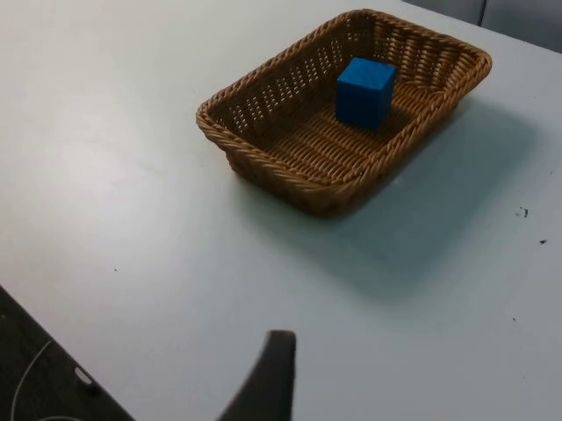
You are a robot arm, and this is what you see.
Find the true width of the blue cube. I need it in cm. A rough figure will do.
6 centimeters or so.
